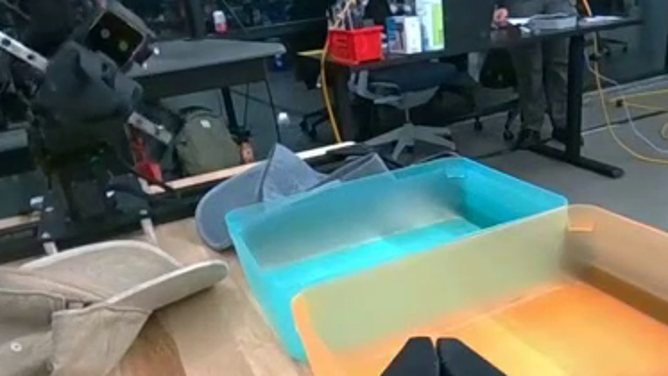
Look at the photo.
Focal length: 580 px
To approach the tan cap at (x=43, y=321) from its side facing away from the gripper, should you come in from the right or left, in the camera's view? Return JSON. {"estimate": "left"}
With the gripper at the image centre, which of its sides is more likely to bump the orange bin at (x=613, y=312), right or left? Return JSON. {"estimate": "right"}
